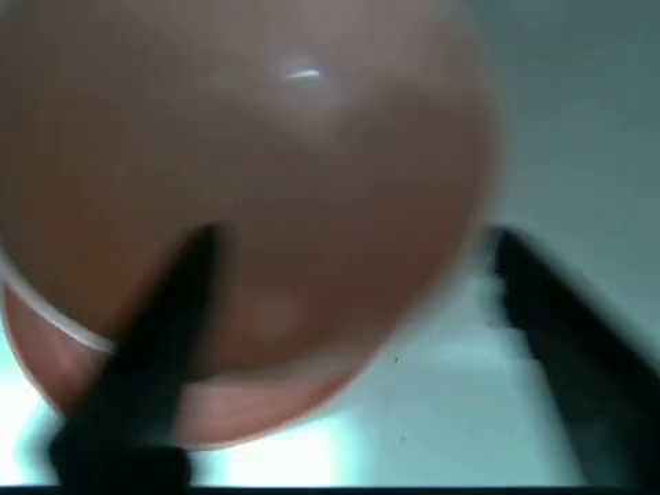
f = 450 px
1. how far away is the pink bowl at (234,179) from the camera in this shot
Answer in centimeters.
About 18.3 cm
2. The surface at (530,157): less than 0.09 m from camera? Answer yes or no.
No
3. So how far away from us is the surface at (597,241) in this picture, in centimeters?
About 17.0 cm
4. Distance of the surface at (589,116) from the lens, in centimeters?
About 17.2 cm
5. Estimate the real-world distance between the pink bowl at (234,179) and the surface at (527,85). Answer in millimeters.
About 125 mm
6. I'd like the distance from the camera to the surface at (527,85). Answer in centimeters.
About 18.0 cm
